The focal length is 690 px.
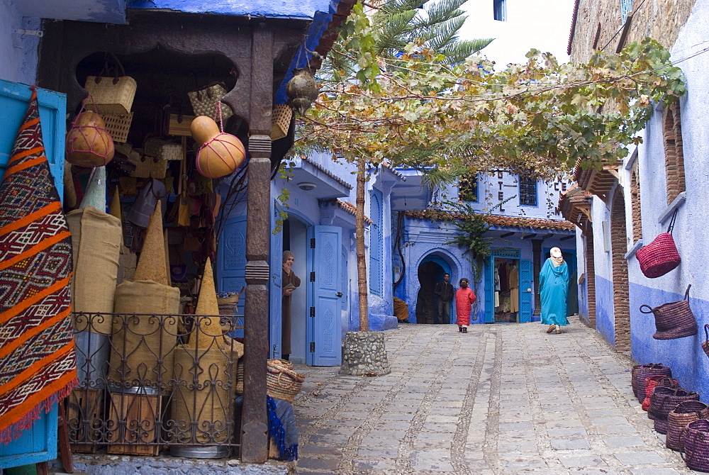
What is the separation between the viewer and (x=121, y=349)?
15.4 ft

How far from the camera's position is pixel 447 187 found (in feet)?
76.1

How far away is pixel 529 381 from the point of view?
8.87 meters

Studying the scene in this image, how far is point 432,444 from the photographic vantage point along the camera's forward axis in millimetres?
5938

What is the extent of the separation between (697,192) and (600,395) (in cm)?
265

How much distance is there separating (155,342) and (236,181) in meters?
4.47

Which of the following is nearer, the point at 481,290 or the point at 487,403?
the point at 487,403

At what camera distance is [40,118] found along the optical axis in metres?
3.90

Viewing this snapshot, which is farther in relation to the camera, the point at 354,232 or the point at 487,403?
the point at 354,232

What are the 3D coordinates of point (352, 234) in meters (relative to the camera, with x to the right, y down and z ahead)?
(-0.04, -0.07, 14.23)

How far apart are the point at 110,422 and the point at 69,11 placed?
2.61m

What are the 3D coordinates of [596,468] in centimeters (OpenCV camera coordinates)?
(177, 170, 507)

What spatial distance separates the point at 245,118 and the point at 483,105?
3143mm

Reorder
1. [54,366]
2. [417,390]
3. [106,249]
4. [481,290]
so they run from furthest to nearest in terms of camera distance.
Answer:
[481,290] → [417,390] → [106,249] → [54,366]

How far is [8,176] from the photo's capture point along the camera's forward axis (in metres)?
3.62

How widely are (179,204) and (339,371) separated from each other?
422 cm

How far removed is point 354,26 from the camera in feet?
17.8

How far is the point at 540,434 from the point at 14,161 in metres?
4.81

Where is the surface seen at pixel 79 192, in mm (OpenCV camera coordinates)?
(-1974, -323, 4961)

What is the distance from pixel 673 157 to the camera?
6.93 metres

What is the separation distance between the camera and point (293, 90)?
4879mm

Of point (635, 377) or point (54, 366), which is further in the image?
point (635, 377)

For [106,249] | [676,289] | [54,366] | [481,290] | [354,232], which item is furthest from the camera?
[481,290]
